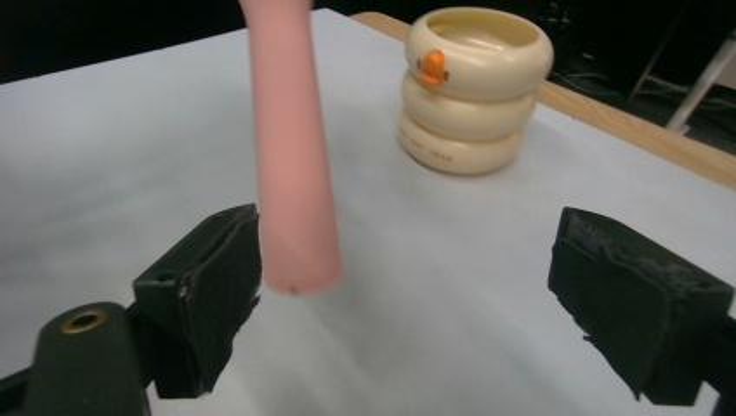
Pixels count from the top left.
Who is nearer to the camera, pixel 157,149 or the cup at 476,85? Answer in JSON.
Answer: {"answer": "cup at 476,85"}
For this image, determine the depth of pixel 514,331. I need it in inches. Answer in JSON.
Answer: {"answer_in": 8}
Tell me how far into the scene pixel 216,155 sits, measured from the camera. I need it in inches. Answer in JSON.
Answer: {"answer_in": 12}
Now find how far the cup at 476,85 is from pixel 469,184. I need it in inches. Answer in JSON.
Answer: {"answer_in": 3}
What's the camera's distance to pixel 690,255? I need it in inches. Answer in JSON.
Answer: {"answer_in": 10}
